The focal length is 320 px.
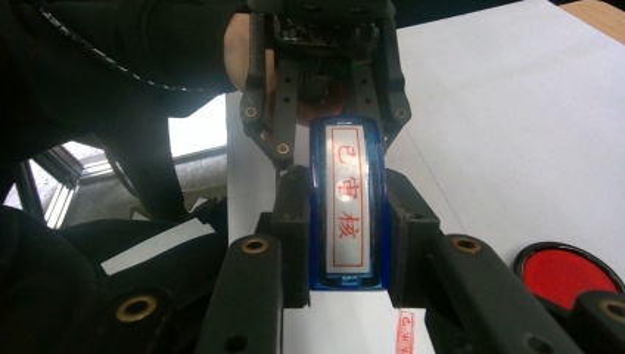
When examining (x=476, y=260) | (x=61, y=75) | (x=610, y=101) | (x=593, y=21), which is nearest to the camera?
(x=476, y=260)

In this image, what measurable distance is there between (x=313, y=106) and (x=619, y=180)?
0.928 feet

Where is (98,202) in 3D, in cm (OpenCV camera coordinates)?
(-89.3, 11.0, 132.9)

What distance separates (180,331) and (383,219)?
0.181ft

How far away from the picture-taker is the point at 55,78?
0.896ft

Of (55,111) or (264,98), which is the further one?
(55,111)

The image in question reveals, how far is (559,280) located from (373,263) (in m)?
0.210

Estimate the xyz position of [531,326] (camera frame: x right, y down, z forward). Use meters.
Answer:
(0.034, 0.023, 0.049)

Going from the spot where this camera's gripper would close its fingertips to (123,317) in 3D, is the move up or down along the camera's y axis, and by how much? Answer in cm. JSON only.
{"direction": "down", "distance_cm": 1.7}

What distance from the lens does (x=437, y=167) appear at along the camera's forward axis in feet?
1.024

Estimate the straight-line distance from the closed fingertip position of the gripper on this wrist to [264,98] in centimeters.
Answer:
6.5

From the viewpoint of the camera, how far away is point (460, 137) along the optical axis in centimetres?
33.2

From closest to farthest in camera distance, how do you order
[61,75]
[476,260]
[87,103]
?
[476,260]
[61,75]
[87,103]

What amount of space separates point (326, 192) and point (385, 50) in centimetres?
9.7

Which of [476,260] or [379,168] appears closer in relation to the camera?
[476,260]

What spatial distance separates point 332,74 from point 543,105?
299mm

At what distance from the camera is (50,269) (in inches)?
10.73

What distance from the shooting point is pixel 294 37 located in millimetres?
149

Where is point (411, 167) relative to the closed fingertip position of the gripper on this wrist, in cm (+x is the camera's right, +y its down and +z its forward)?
(9.0, -1.5, 20.4)

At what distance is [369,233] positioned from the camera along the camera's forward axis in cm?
8.7

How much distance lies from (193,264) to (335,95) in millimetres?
219

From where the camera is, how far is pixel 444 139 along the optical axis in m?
0.334

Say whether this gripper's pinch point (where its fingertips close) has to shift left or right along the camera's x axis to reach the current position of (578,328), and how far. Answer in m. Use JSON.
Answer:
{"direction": "right", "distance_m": 0.039}

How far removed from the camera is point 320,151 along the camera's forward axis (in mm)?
94

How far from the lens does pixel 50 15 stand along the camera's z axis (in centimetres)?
25.0

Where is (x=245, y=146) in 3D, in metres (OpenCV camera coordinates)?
(-0.075, -0.034, 0.365)

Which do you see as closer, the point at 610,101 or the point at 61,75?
the point at 61,75
